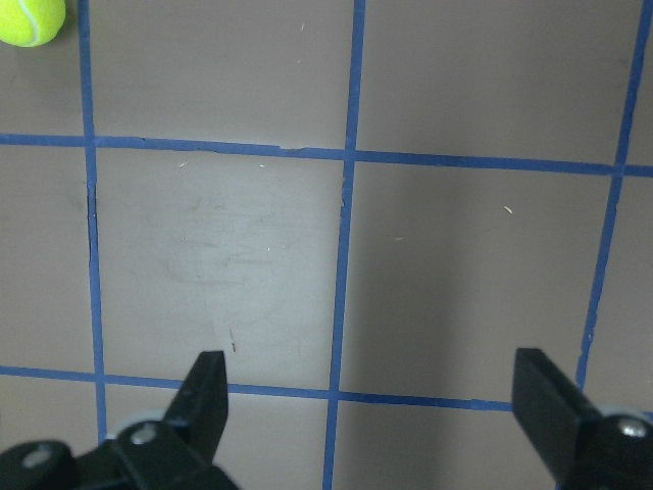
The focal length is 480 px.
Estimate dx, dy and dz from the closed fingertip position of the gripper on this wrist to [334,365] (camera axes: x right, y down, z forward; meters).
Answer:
(-0.012, 0.084, 0.317)

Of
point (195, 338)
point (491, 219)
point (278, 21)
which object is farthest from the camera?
point (195, 338)

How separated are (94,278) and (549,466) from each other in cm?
45.3

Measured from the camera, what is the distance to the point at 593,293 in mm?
449

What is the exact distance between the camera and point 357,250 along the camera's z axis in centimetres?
45.0

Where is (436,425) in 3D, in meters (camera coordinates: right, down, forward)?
(0.103, 0.185, 0.484)

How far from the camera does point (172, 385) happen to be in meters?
0.488

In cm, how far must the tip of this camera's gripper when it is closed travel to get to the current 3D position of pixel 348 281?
29.7

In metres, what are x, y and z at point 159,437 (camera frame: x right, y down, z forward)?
(-0.036, 0.040, 0.098)

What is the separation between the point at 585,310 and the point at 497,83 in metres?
0.228

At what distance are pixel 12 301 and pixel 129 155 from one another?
7.70 inches

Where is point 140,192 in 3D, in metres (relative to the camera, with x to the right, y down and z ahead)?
(-0.183, -0.048, 0.447)

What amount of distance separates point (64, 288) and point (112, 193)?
111 millimetres

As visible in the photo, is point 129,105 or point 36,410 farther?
point 36,410

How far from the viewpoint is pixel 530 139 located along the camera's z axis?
1.384 feet

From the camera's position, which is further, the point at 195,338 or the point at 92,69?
the point at 195,338

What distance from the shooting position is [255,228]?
1.475 ft

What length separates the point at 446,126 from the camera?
423mm

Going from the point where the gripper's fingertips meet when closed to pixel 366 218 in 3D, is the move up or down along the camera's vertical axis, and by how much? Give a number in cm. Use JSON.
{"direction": "up", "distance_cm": 6.1}

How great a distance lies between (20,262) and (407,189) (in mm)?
382

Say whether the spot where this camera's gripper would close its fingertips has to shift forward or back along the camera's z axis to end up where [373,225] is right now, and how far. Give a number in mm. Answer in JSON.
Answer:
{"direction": "forward", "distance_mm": 285}

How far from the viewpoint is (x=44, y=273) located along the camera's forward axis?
0.468m

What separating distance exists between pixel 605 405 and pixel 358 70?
1.321 ft

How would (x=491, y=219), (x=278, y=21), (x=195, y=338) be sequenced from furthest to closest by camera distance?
(x=195, y=338) > (x=491, y=219) > (x=278, y=21)

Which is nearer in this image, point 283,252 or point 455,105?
point 455,105

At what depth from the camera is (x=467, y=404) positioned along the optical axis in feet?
1.570

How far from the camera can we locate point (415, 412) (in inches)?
19.00
